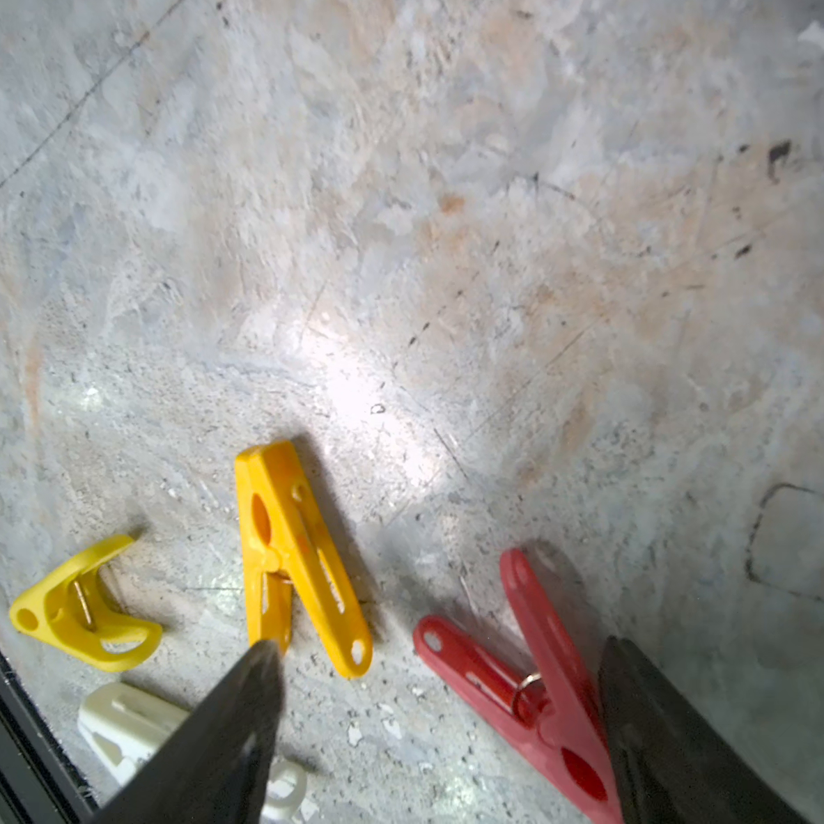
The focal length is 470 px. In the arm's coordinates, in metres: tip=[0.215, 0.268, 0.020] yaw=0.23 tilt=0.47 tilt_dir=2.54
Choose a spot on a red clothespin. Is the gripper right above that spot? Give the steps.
Red clothespin: at (546, 717)
Going straight down, the gripper lands at: (452, 628)
Gap right in the image: about 0.022 m
Gap up in the image: about -0.012 m
Image right, in the arm's axes = (cos(yaw), sin(yaw)) = (cos(0.23), sin(0.23)) = (0.974, 0.228)
Image up, in the arm's axes = (-sin(yaw), cos(yaw)) = (-0.228, 0.974)
Move = gap right * image right + gap up * image up = 0.022 * (0.974, 0.228) + (-0.012) * (-0.228, 0.974) = (0.024, -0.007) m
Goal = tip + move = (0.215, 0.268) + (0.024, -0.007) = (0.239, 0.261) m
Length of the move = sqrt(0.024^2 + (-0.007)^2) = 0.025 m
Lined up (within 0.02 m)? 0.025 >= 0.02, so no
